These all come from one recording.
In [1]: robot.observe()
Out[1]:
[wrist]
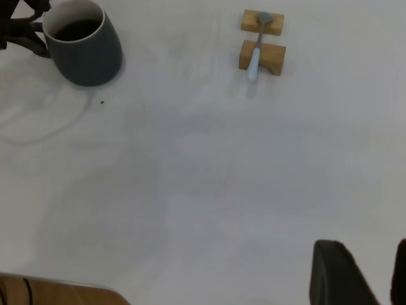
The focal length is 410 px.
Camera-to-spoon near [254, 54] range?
roughly 0.547 m
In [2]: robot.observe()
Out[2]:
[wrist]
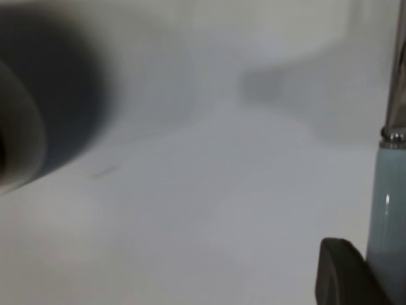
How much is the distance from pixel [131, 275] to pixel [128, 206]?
roughly 0.069 m
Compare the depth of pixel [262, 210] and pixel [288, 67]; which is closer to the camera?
pixel [288, 67]
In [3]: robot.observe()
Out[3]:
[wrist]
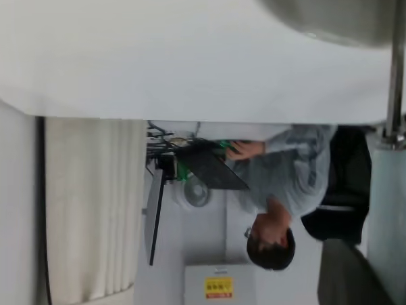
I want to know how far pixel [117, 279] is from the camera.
roughly 0.784 m
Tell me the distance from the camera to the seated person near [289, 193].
roughly 1.851 m
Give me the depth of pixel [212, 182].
roughly 2.008 m
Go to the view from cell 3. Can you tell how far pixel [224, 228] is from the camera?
roughly 3.417 m
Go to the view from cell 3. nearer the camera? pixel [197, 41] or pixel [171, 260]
pixel [197, 41]
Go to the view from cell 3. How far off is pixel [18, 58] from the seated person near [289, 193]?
roughly 1.584 m
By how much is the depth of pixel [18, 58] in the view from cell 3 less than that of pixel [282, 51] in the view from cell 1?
0.162 m
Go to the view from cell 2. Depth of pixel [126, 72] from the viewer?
roughly 0.258 m
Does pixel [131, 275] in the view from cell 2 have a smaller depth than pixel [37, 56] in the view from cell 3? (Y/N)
Y
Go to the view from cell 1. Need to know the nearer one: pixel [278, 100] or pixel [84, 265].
pixel [84, 265]
